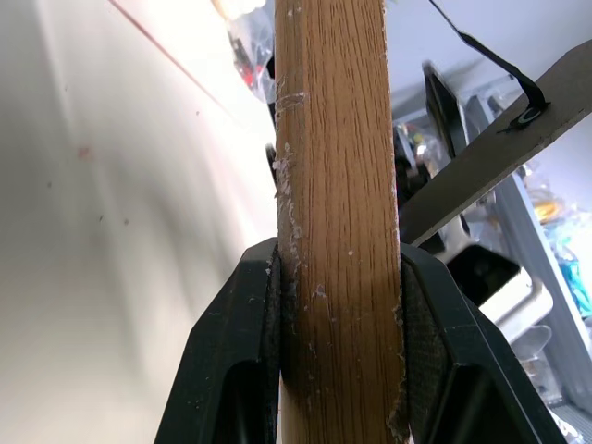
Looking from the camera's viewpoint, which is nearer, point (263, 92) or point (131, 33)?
point (131, 33)

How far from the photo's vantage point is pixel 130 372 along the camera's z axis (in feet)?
0.527

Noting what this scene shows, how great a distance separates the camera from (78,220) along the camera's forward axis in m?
0.161

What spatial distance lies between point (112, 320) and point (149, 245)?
54 millimetres

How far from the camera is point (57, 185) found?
0.511 feet

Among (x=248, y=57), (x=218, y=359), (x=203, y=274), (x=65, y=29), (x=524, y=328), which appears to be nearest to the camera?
(x=218, y=359)

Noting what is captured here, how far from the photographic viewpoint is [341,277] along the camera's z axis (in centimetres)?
7.9

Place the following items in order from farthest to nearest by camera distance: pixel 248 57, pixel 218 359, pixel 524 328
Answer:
pixel 248 57, pixel 524 328, pixel 218 359

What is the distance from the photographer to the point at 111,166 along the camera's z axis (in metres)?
0.194

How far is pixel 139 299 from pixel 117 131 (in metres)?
0.098

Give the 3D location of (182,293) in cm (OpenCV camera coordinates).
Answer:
(-6.9, 4.3, 22.0)

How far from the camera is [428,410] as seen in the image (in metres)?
0.064

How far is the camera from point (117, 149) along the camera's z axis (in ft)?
0.668

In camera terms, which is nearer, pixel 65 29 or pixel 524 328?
pixel 524 328

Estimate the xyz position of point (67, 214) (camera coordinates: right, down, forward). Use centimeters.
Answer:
(-9.9, -0.4, 15.6)

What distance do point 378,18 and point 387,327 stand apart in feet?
0.256

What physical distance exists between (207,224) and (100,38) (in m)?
0.141

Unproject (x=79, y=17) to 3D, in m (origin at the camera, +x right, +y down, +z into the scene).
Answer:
(-0.126, -0.119, 0.208)

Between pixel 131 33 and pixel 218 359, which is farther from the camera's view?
pixel 131 33

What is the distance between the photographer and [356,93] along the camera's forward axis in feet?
0.295

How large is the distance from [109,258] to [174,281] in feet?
0.164

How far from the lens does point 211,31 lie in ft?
1.599

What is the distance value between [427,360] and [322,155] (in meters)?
0.049
